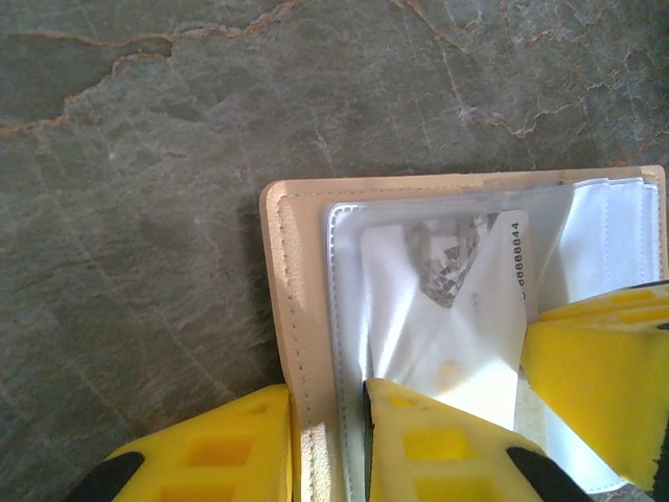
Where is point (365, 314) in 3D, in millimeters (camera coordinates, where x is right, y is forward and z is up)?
(8, 95, -14)

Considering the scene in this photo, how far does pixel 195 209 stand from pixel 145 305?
22 millimetres

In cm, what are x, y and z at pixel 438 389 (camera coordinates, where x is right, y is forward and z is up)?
(2.7, 10.3, -3.5)

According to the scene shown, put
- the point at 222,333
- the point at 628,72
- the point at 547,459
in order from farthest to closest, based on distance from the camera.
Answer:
the point at 628,72, the point at 222,333, the point at 547,459

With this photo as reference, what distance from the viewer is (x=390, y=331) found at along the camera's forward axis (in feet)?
0.318

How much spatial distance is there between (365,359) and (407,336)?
0.012 metres

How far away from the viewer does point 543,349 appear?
0.110 metres

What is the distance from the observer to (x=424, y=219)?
0.339ft

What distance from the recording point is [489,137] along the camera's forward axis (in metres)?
0.129

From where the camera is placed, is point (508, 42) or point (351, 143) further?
point (508, 42)

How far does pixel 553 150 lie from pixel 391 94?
69mm

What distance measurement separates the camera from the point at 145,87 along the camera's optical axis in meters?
0.084

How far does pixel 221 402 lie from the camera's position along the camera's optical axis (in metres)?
0.088

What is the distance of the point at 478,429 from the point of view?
0.068 m

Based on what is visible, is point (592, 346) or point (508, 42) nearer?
point (592, 346)

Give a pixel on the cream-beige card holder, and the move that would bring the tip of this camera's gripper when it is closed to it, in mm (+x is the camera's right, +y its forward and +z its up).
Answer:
(287, 293), offset (-10, -5, 26)

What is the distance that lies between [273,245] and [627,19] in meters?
0.185

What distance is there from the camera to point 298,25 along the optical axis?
0.331 feet
